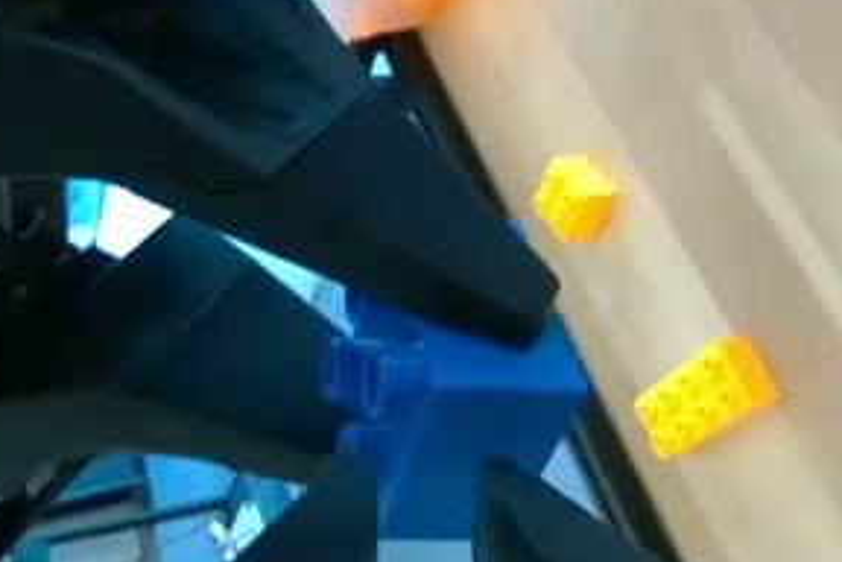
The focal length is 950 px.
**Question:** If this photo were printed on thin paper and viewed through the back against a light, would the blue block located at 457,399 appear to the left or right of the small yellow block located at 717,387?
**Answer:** right

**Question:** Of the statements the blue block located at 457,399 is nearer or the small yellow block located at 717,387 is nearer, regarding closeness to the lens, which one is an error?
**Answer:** the small yellow block is nearer

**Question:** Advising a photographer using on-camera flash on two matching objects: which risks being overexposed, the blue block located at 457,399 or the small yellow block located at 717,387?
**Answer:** the blue block

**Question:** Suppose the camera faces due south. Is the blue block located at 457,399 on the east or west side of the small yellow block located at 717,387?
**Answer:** east

